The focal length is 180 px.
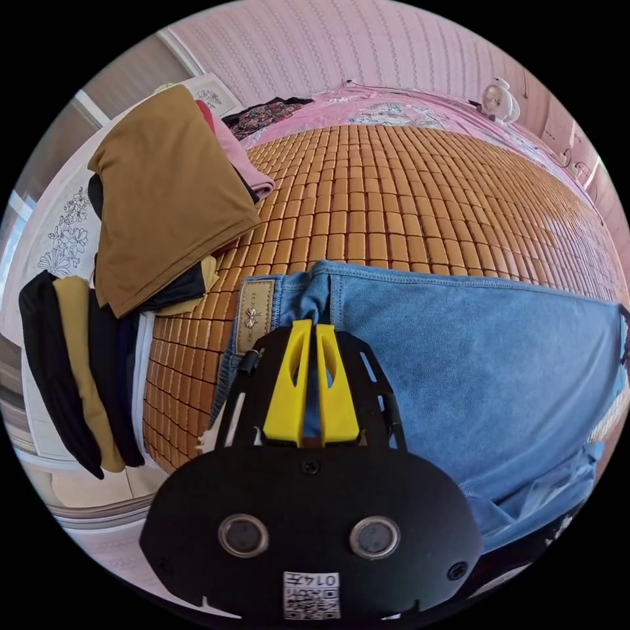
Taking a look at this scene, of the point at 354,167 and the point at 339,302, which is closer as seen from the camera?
the point at 339,302

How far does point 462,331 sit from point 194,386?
0.942 feet

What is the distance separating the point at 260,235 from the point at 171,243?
113 millimetres

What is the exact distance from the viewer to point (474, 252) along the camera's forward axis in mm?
151

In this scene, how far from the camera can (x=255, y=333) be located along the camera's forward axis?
0.545 feet

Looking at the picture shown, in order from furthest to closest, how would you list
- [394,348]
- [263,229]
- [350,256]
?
[263,229] > [350,256] > [394,348]

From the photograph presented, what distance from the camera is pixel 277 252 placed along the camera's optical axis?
0.680 feet

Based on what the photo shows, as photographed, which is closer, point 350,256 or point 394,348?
point 394,348

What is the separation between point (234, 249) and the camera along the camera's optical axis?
229 mm

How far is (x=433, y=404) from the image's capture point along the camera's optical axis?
4.90 inches

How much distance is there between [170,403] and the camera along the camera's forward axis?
0.186 metres

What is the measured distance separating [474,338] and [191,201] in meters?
0.308

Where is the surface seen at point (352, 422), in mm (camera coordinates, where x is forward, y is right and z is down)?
(63, 14, 39)

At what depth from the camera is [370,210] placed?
0.633 ft

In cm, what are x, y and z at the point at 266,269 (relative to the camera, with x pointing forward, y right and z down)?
(20.2, -5.9, -5.9)

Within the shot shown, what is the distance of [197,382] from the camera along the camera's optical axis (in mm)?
182

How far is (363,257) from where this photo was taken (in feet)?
0.580

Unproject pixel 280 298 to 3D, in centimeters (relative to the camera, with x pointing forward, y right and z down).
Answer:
(16.7, -3.4, -2.0)

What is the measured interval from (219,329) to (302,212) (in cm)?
17.6

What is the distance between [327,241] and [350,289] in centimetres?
7.1

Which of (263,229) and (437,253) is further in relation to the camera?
(263,229)

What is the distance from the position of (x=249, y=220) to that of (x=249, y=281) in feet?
0.247

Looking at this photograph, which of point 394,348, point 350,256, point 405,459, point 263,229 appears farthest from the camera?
point 263,229
